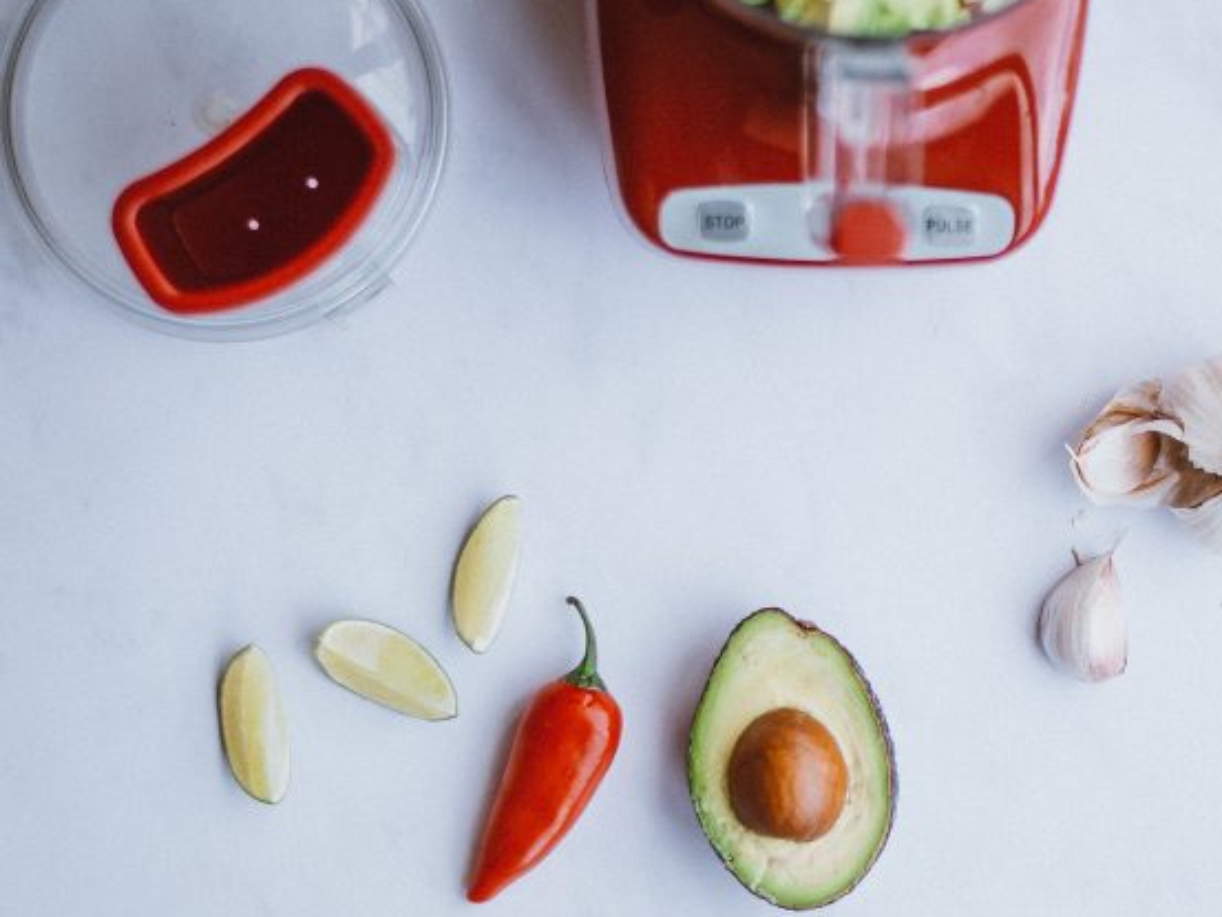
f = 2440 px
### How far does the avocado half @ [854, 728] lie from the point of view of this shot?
around 31.0 in

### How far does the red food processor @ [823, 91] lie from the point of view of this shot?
around 27.0 in

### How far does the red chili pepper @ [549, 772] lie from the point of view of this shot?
around 30.8 in

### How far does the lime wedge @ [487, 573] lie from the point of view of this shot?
around 31.1 in

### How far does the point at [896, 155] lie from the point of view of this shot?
around 28.0 in

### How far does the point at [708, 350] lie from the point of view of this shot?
around 31.3 in

